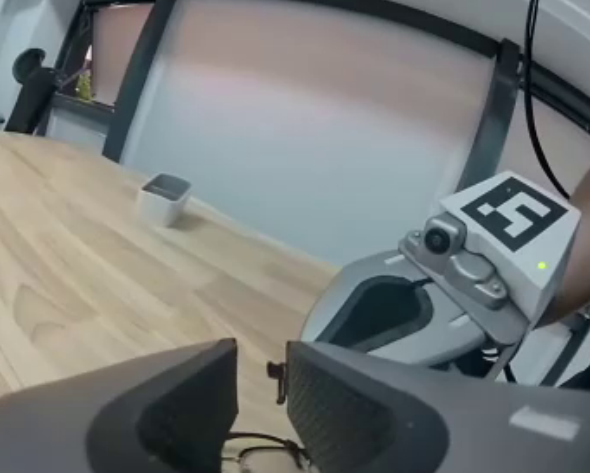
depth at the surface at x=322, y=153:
110.0 cm
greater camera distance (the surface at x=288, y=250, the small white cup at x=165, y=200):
the surface at x=288, y=250
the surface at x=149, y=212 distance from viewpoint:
49.2 cm
